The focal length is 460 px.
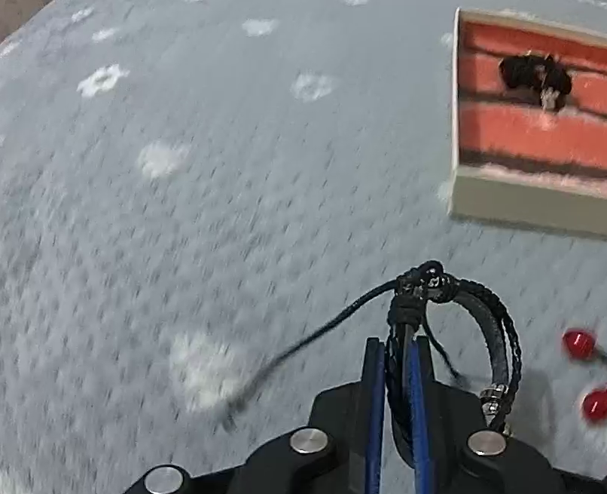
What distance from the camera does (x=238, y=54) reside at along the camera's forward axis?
39.1 centimetres

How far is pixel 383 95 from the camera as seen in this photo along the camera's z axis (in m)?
0.333

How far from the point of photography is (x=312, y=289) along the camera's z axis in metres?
0.227

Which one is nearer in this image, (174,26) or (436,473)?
(436,473)

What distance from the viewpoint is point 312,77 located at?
14.03 inches

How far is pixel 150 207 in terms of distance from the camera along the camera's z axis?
0.270 meters

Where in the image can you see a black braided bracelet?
[483,342]

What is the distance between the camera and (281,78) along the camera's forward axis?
35.7 centimetres

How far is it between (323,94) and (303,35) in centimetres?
11.3

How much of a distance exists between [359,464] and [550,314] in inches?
6.92

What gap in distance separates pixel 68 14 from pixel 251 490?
707 millimetres

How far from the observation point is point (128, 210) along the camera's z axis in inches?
10.60

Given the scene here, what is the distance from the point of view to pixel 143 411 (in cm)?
19.0

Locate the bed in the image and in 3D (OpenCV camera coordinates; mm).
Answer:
(96, 210), at (-131, -21, 272)

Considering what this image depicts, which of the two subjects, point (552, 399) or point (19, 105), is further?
point (19, 105)

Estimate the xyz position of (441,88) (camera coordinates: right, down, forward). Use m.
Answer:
(0.104, -0.124, 0.337)

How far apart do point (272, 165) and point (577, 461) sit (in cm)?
23.3

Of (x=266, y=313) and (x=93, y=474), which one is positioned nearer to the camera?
(x=93, y=474)

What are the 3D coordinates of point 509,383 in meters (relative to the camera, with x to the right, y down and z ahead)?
(0.059, 0.041, 0.123)
